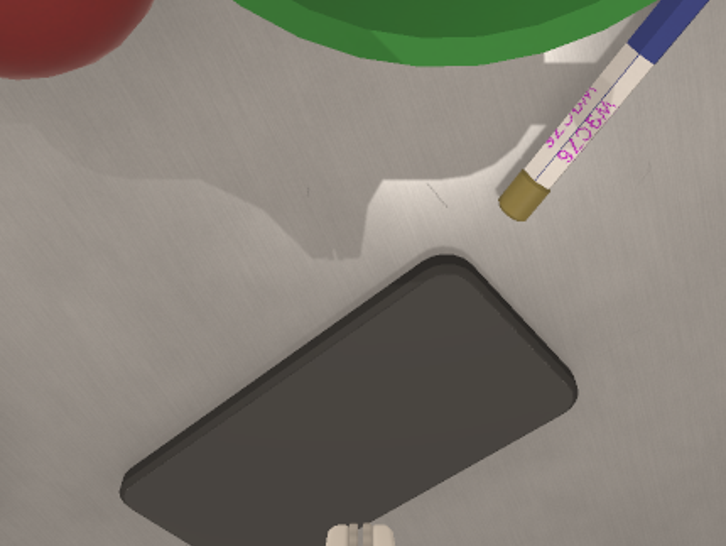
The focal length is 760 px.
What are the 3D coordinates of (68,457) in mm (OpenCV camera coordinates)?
(-97, 61, 250)

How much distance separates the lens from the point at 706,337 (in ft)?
0.73

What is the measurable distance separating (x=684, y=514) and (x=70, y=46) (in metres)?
0.25

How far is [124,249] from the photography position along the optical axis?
0.20 m

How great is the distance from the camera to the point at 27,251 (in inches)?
8.10

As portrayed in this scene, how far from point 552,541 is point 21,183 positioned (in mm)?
214

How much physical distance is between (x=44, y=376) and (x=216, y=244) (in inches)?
2.90

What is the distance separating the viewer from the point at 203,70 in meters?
0.18

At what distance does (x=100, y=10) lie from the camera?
12.7 cm

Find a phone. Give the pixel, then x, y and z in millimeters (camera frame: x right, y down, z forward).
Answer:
(355, 421), at (-2, 45, 230)

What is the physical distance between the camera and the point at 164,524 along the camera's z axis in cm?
25.6

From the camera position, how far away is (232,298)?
8.44 inches

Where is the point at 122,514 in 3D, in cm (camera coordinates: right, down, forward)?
(-8.5, 8.5, 26.6)

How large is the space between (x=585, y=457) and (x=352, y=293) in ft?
0.34

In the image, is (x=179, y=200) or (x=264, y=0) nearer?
(x=264, y=0)

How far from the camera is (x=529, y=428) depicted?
231mm

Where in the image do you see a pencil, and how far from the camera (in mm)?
[627, 71], 170 mm
